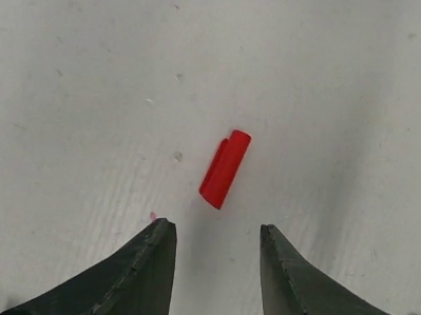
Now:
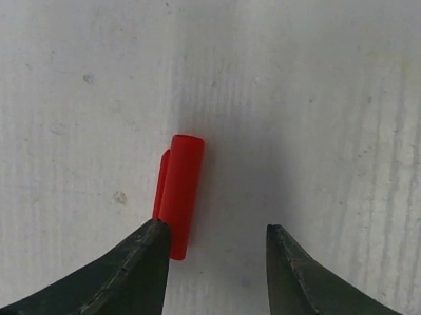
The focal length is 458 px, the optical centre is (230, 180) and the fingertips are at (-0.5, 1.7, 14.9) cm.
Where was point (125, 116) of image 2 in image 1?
[197, 104]
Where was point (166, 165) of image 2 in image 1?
[222, 148]
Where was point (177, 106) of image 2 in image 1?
[233, 107]
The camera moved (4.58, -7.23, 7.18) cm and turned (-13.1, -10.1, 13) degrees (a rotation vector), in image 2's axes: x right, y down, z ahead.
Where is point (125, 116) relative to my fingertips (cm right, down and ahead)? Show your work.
Match in image 1: (197, 104)
Lens distortion: small
Without the rotation = (197, 104) rotated by (13.1, 10.1, -13) degrees = (248, -8)
Disparity in y = -8 - 116 = -124 px
Pixels from centre = -8 - 180 = -188 px
Depth = (focal length * move down - pixels from centre * move ahead) / disparity = (458 * (-7.23) - (-188) * 7.18) / (-124) = (-3311.34 - (-1349.84)) / (-124) = -1961.5 / (-124) = 15.8 cm
Right of the camera = (x - centre x) * depth / focal length = (125 - 230) * 15.8 / 458 = -3.6 cm
Down from the camera = (y - centre y) * depth / focal length = (116 - 180) * 15.8 / 458 = -2.2 cm
From the fingertips = (right, down, depth) - fingertips = (-3.6, -2.2, 15.8) - (-0.5, 1.7, 14.9) = (-3.1, -3.9, 0.9) cm
Between the fingers? no
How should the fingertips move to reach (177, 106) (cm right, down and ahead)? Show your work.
Match in image 1: (233, 107)
Lens distortion: small
Without the rotation = (233, 107) rotated by (13.1, 10.1, -13) degrees = (287, -16)
Disparity in y = -16 - 106 = -122 px
Pixels from centre = -16 - 180 = -196 px
Depth = (focal length * move down - pixels from centre * move ahead) / disparity = (458 * (-7.23) - (-196) * 7.18) / (-122) = (-3311.34 - (-1407.28)) / (-122) = -1904.06 / (-122) = 15.6 cm
Right of the camera = (x - centre x) * depth / focal length = (177 - 230) * 15.6 / 458 = -1.8 cm
Down from the camera = (y - centre y) * depth / focal length = (106 - 180) * 15.6 / 458 = -2.5 cm
From the fingertips = (right, down, depth) - fingertips = (-1.8, -2.5, 15.6) - (-0.5, 1.7, 14.9) = (-1.3, -4.2, 0.7) cm
Between the fingers? no
